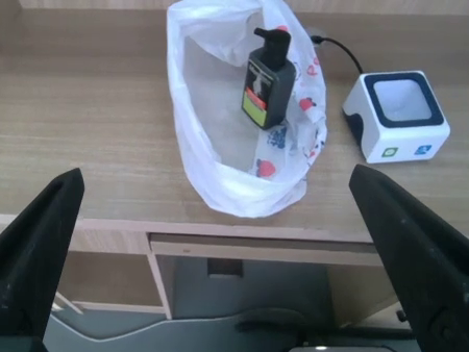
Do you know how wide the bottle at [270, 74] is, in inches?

2.4 in.

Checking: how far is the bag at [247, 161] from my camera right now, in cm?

45.9 cm.

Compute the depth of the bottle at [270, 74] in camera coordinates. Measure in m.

0.416 m.

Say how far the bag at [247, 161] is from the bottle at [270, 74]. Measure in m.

0.113 m.

